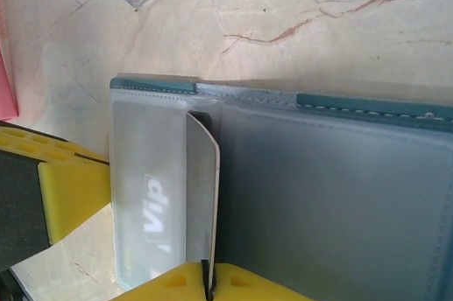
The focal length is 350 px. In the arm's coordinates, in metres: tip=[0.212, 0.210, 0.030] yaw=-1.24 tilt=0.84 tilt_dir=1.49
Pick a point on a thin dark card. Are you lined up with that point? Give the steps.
Thin dark card: at (204, 196)
Where the gripper would land, going straight down: (256, 258)
Gap right in the image ~ -0.016 m
Gap up in the image ~ 0.019 m
Image right, in the arm's axes = (cos(yaw), sin(yaw)) = (cos(-1.24), sin(-1.24)) = (0.325, -0.946)
Image up, in the arm's axes = (-sin(yaw), cos(yaw)) = (0.946, 0.325)
Move = gap right * image right + gap up * image up = -0.016 * (0.325, -0.946) + 0.019 * (0.946, 0.325) = (0.013, 0.021) m
New position = tip + move = (0.212, 0.210) + (0.013, 0.021) = (0.225, 0.231) m
Length of the move = sqrt(0.013**2 + 0.021**2) = 0.025 m
Lined up (within 0.02 m)? 0.025 >= 0.02, so no
